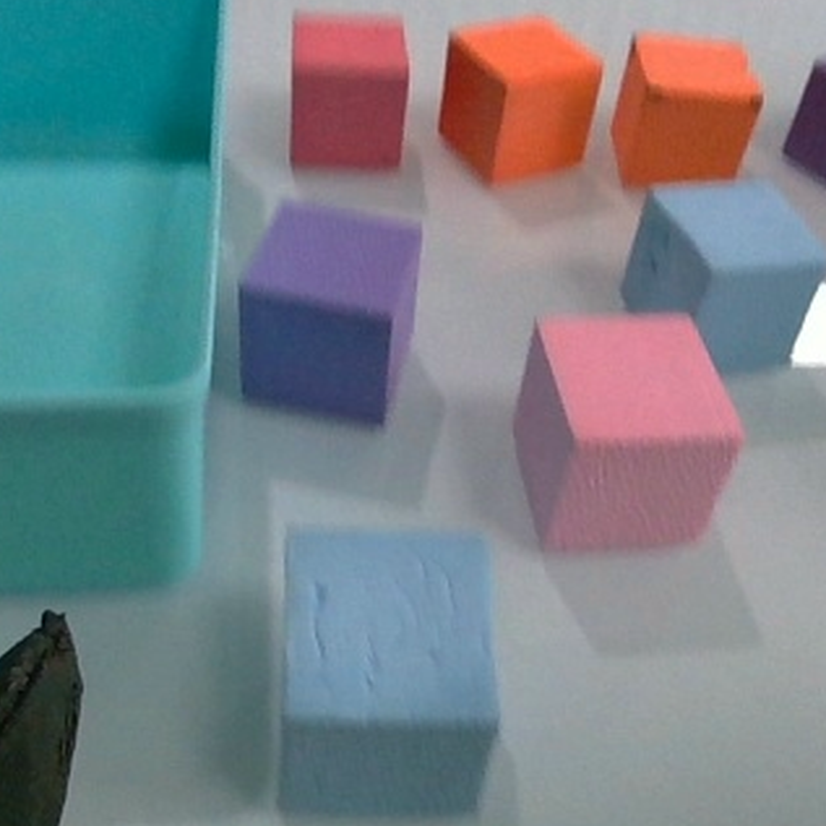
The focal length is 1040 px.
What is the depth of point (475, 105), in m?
0.54
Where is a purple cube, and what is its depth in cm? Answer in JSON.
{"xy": [329, 290], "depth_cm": 37.8}
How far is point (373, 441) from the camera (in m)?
0.41
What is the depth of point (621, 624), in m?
0.36
